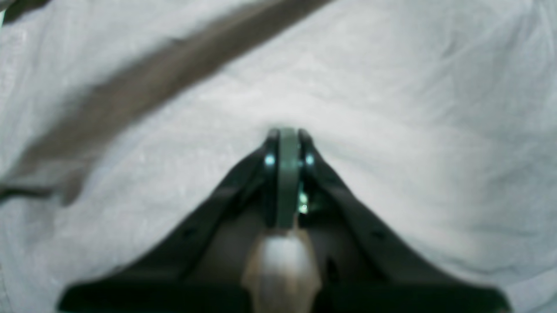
**Now determine: the fabric at (392, 109) or the spot at (267, 154), which is farther from the camera?
(A) the fabric at (392, 109)
(B) the spot at (267, 154)**
A

**Checking: how far is the spot at (395, 219) from the fabric at (392, 109)?
(A) 5.7 centimeters
(B) 8.2 centimeters**
A

**how far is the spot at (78, 148) from the spot at (424, 141) in real life
(A) 36.5 centimeters
(B) 17.0 centimeters**
B

